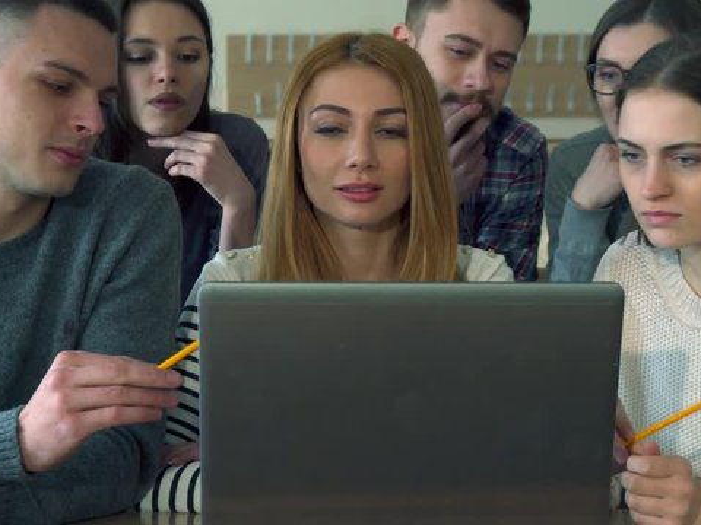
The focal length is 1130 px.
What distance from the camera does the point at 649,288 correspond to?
1575 mm

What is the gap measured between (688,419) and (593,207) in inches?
25.5

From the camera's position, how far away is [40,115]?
147cm

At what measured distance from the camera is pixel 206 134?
209cm

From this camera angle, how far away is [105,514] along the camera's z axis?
1228mm

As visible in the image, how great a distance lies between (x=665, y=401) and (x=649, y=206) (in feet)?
0.88

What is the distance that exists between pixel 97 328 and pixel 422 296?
64cm

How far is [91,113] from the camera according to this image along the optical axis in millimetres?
1480

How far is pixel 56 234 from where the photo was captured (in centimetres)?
147

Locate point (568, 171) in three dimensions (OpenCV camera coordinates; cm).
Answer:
(46, -19, 240)

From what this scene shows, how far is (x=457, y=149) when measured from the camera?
2123 mm

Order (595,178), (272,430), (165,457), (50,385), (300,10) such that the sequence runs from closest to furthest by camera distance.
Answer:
1. (272,430)
2. (50,385)
3. (165,457)
4. (595,178)
5. (300,10)

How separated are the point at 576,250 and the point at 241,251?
2.36 ft

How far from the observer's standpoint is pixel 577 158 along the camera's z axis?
2.38 m

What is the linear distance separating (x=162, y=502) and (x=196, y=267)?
932mm

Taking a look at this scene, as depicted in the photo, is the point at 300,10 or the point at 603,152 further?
the point at 300,10

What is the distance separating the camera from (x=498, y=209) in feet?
7.07

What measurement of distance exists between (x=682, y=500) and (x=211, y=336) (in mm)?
518

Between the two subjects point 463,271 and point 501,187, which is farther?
point 501,187

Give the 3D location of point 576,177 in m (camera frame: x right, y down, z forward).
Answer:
(0.47, -0.18, 2.38)

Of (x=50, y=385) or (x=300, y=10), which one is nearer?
(x=50, y=385)

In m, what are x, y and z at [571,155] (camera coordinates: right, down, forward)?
(0.47, -0.23, 2.39)

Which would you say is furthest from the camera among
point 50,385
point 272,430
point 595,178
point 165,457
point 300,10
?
point 300,10
